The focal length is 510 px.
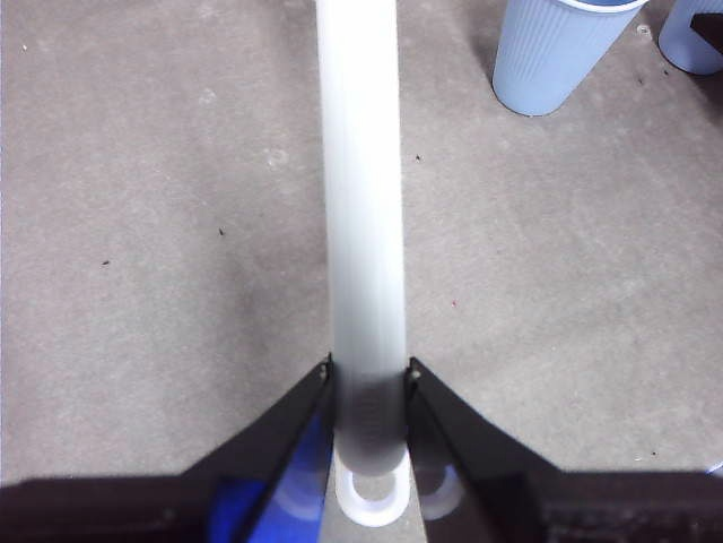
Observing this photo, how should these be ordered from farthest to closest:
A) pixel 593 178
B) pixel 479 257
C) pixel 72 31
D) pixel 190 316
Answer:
pixel 72 31, pixel 593 178, pixel 479 257, pixel 190 316

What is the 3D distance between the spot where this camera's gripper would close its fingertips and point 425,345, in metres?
0.20

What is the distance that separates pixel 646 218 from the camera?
1.162 ft

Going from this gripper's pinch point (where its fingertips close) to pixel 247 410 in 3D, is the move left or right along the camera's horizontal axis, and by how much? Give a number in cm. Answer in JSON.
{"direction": "left", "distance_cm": 7.1}

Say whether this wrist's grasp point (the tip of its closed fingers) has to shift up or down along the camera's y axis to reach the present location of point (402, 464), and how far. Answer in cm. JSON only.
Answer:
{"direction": "down", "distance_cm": 1.8}

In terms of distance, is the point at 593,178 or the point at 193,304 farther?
the point at 593,178

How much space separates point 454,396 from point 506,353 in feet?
0.72

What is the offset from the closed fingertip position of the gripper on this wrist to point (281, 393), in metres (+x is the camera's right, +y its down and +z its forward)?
(-0.053, 0.041, 0.177)

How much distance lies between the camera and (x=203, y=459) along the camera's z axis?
0.09 meters

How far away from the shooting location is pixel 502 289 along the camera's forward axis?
330 mm

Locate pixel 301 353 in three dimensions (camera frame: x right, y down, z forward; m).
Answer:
(-0.042, 0.049, 0.308)

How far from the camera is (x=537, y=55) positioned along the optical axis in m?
0.32

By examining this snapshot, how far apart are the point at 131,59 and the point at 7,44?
9.6 centimetres

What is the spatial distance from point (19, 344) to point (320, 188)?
20.4 centimetres

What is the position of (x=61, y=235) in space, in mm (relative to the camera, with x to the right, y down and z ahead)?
(-196, -23, 328)

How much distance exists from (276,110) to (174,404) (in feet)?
0.69

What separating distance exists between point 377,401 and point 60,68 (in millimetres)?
387

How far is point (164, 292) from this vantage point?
318mm

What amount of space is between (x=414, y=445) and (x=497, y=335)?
0.21 metres

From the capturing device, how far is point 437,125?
37.4cm

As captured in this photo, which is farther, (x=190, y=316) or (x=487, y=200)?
(x=487, y=200)

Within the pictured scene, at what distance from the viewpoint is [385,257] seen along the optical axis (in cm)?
11.6

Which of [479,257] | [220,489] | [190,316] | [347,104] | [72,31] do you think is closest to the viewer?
[220,489]

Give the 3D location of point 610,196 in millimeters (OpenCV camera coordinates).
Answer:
(168, -53, 359)

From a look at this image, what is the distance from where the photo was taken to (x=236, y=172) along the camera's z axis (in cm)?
35.1

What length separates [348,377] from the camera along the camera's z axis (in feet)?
0.39

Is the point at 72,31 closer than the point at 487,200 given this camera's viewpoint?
No
